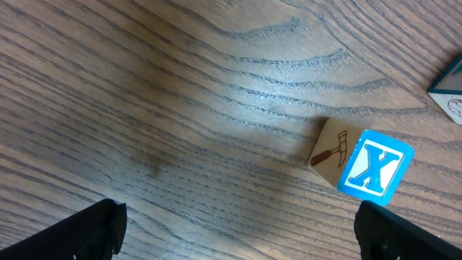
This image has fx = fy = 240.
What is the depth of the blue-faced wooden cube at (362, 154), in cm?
10.6
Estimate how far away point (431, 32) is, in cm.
12.9
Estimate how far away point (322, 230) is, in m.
0.15
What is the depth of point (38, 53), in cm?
10.6
